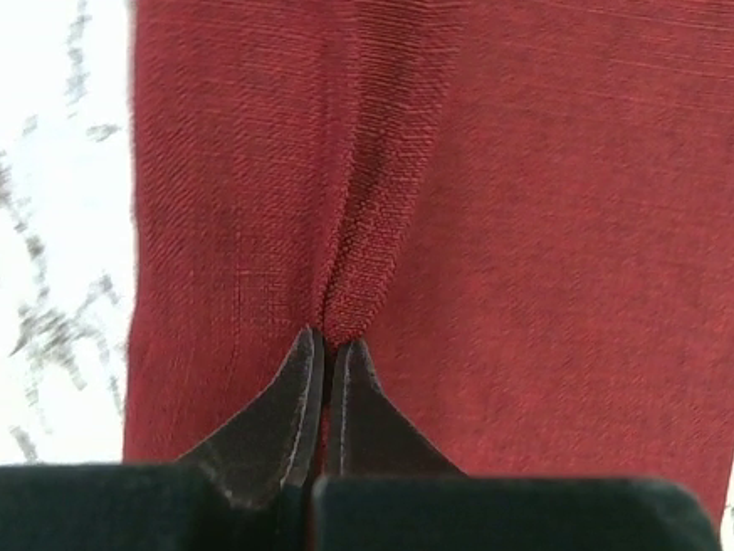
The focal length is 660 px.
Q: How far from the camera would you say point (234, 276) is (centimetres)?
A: 13.8 centimetres.
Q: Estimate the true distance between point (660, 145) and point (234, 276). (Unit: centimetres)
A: 10.1 centimetres.
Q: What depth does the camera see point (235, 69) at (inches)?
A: 5.2 inches.
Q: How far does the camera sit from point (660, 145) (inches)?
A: 5.9 inches.
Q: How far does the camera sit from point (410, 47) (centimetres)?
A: 13.5 centimetres.
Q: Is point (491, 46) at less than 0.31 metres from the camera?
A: Yes.
